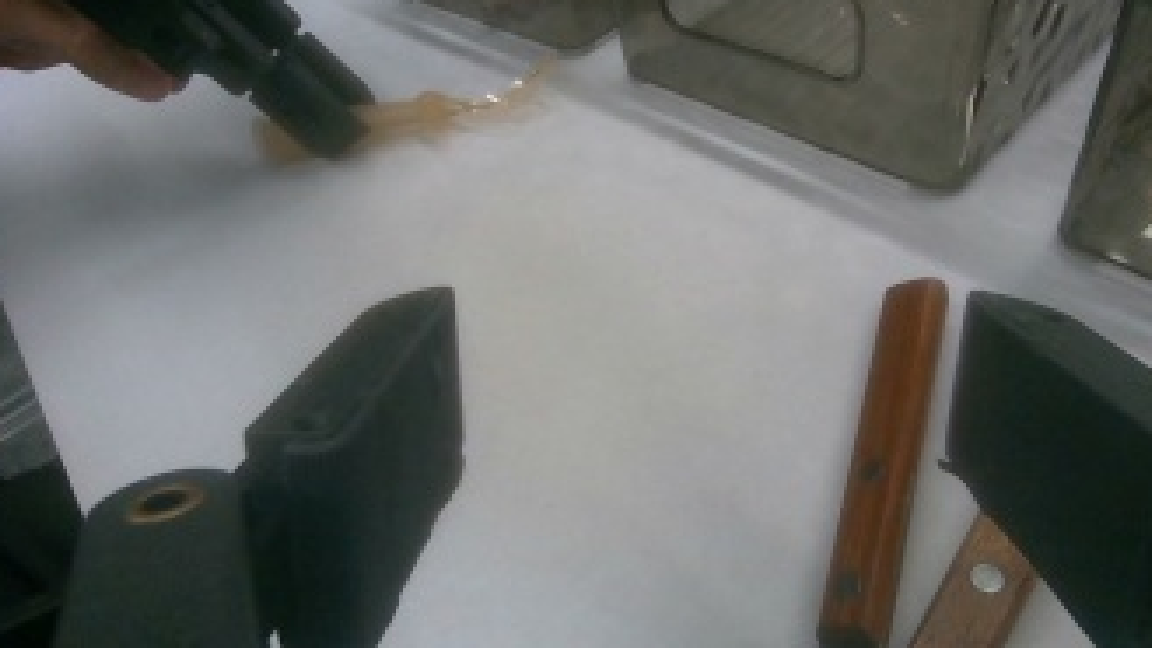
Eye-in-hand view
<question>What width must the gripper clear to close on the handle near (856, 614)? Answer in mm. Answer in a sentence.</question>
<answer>Side to side, the width of the handle near (856, 614) is about 14 millimetres.</answer>
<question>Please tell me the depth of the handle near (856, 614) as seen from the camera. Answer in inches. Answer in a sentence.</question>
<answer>The depth of the handle near (856, 614) is 5.7 inches.</answer>
